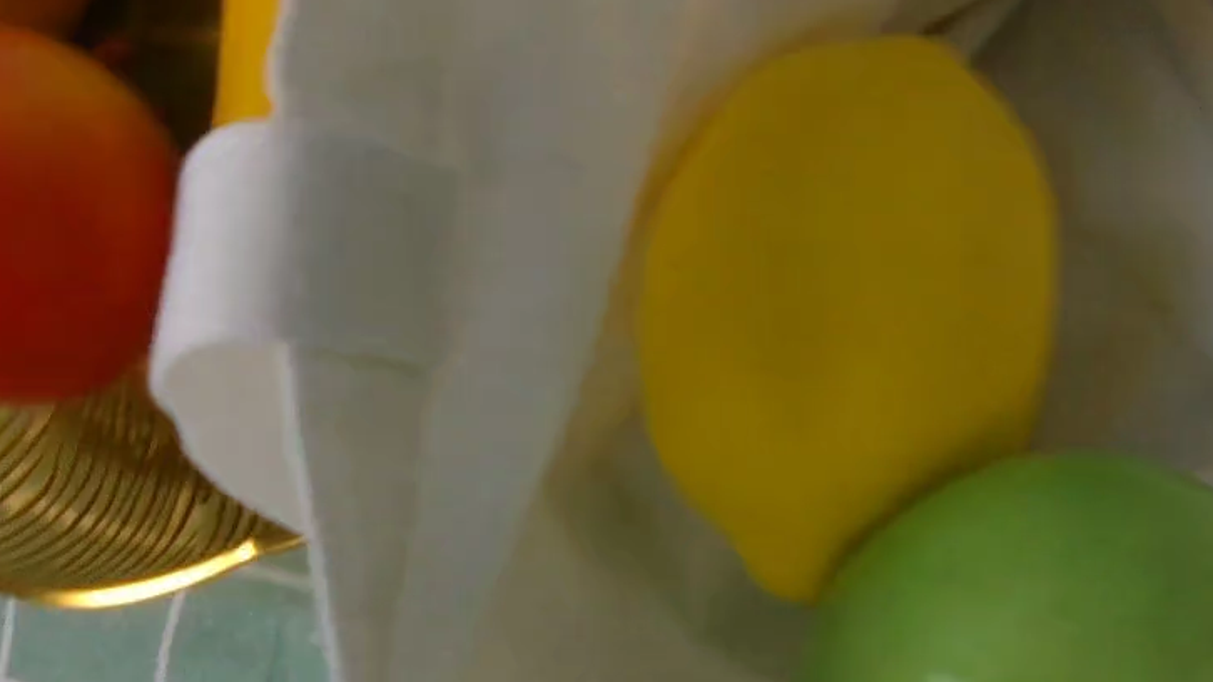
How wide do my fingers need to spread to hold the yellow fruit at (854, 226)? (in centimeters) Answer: 6.8 centimeters
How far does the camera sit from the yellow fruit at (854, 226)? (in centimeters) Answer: 21.2 centimeters
